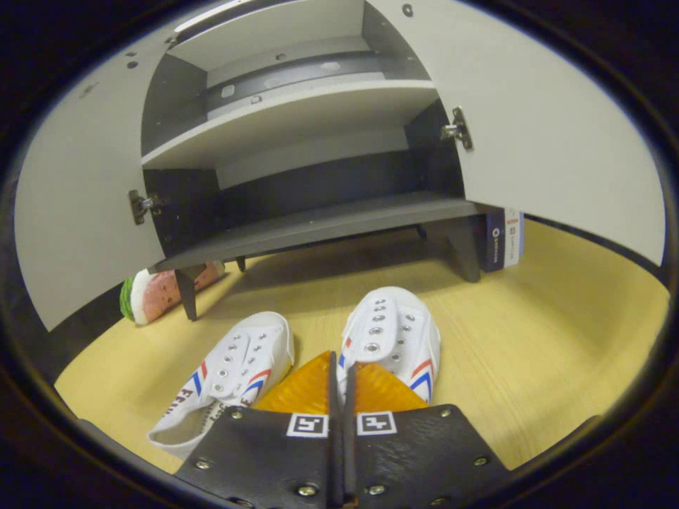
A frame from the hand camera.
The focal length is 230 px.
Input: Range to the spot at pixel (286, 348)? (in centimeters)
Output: Approx. 19.4 centimetres
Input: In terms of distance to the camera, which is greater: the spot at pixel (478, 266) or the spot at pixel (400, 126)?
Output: The spot at pixel (400, 126)
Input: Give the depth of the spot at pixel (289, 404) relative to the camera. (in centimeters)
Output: Approx. 8.0 centimetres
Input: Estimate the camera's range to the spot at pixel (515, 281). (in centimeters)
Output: Approx. 25.5 centimetres
